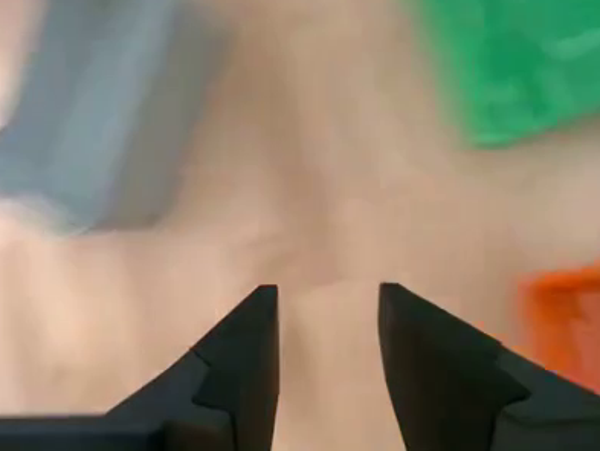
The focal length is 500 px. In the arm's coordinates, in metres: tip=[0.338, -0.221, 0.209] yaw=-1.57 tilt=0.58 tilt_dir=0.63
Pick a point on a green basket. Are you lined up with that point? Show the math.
Green basket: at (565, 31)
Going straight down, the gripper lands at: (428, 292)
Offset right in the picture ≈ 0.081 m
Offset up in the picture ≈ 0.148 m
Picture right, in the arm's axes = (cos(yaw), sin(yaw)) = (cos(-1.57), sin(-1.57)) = (0.001, -1.000)
Picture up, in the arm's axes = (-sin(yaw), cos(yaw)) = (1.000, 0.001)
Move = offset right × picture right + offset up × picture up = 0.081 × (0.001, -1.000) + 0.148 × (1.000, 0.001) = (0.148, -0.081) m
Goal = tip + move = (0.338, -0.221) + (0.148, -0.081) = (0.486, -0.302) m
Length of the move = √(0.148² + (-0.081)²) = 0.169 m
Lined up (within 0.02 m)? 0.169 ≥ 0.02, so no
